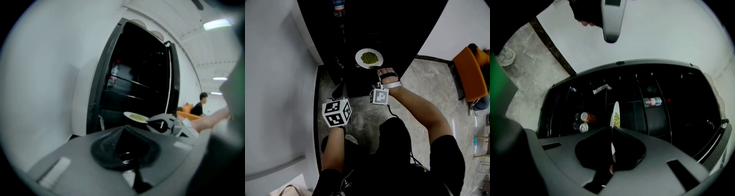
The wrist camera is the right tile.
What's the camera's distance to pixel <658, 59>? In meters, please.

I'd say 0.163 m.

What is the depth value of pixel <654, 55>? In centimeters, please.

About 37.7 cm.

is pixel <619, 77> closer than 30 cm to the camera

Yes

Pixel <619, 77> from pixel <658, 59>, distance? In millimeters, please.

About 173 mm apart.

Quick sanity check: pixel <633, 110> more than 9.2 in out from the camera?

Yes

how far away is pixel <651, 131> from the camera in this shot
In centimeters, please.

Somewhere near 31.4 cm.

